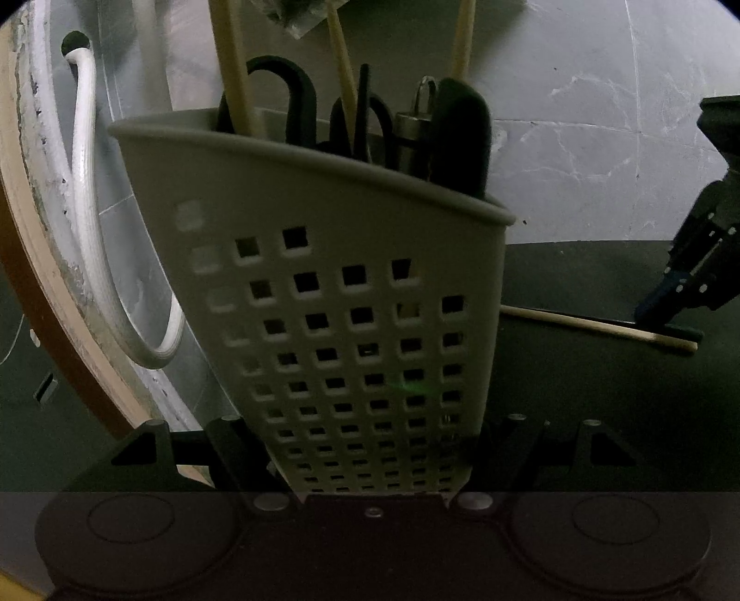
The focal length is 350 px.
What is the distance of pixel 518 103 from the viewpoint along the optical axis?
0.29m

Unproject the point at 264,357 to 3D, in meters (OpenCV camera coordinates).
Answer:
(-0.029, 0.008, 0.086)

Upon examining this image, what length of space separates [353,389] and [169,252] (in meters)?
0.06

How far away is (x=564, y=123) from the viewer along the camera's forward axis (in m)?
0.30

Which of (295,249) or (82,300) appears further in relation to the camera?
(82,300)

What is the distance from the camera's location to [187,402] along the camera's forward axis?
1.403ft

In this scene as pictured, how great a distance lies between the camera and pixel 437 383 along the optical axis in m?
0.09

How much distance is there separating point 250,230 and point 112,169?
1.330 feet

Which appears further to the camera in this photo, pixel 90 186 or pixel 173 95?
pixel 173 95

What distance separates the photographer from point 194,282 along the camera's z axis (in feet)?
0.24

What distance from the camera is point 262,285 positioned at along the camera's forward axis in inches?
3.05

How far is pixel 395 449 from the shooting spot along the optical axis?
104 millimetres

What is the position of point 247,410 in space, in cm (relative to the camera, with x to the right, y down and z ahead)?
(-3.8, 2.5, 9.5)

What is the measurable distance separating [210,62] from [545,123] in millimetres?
359

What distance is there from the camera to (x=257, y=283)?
0.252ft

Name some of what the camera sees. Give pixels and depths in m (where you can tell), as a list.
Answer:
- white hose (88, 221): 0.164 m
- chopstick (596, 327)
- grey perforated basket (352, 296): 0.077 m

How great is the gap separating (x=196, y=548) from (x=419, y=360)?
65 mm

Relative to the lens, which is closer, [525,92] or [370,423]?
[370,423]
